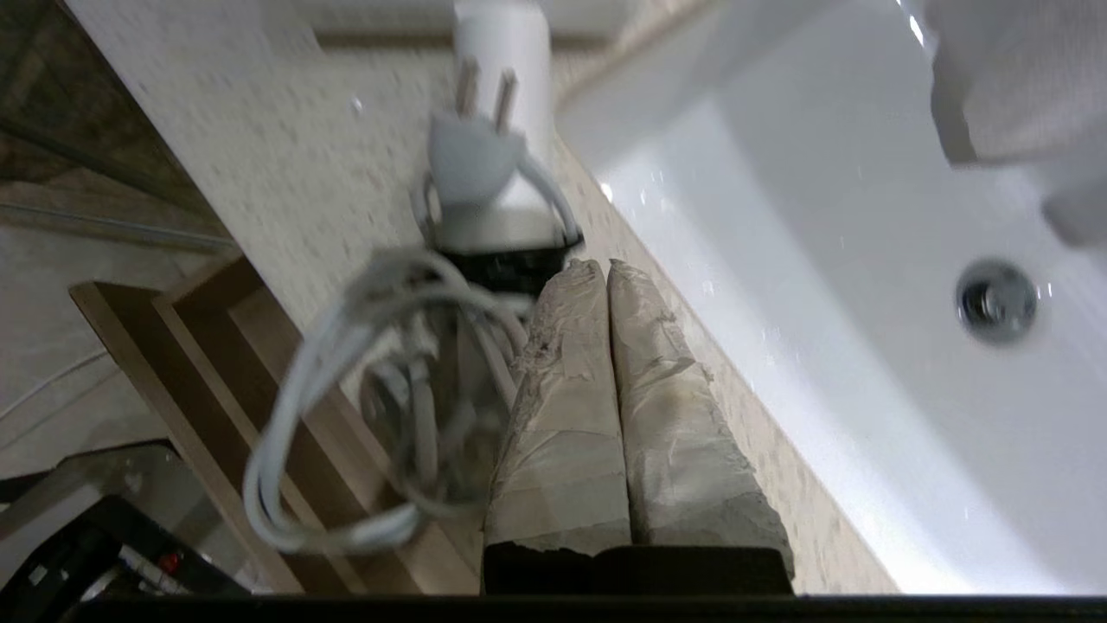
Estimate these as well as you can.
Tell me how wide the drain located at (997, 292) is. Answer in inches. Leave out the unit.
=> 2.2
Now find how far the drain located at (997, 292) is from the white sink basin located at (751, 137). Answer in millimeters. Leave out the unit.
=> 206
